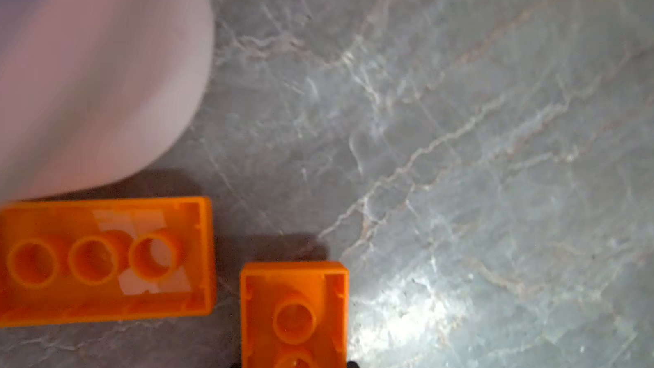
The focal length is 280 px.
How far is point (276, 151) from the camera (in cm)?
9.1
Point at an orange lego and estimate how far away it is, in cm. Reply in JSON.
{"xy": [93, 260], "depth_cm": 8.2}
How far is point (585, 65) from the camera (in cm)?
9.6
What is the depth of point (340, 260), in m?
0.097
